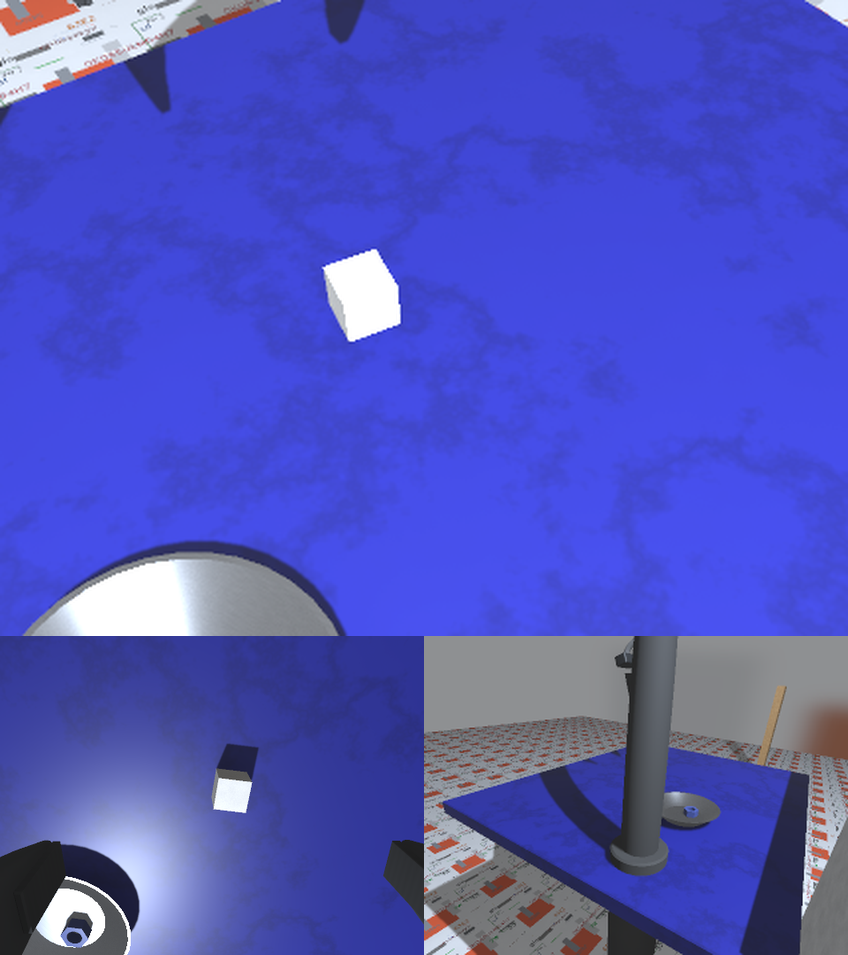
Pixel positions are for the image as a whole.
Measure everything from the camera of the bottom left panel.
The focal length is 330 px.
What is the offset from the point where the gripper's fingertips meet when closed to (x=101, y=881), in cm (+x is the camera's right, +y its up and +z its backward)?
(-11.8, -6.9, -22.3)

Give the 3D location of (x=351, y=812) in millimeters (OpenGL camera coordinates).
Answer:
(130, -16, -317)

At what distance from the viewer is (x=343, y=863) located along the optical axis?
0.337m

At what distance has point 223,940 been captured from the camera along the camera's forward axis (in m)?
0.366

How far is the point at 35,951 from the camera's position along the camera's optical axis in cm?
34.2

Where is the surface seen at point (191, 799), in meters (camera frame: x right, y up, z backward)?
(-0.020, -0.004, -0.302)

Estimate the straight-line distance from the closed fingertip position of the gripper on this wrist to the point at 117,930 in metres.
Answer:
0.279

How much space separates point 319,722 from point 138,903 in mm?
251

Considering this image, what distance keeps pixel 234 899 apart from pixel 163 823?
11.5cm

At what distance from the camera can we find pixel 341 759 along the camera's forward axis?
0.975 feet

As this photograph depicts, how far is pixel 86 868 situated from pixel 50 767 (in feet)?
0.356

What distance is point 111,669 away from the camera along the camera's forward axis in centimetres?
25.7

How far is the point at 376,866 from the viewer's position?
13.41 inches

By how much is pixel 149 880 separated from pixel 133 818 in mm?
71

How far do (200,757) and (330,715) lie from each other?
0.378 feet

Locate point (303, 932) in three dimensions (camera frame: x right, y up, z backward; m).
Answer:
(0.100, -0.150, -0.367)

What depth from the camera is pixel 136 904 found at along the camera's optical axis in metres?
0.342

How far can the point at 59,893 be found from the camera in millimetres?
327

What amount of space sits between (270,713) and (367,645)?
0.088 m

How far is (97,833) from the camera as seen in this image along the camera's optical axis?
0.309 meters
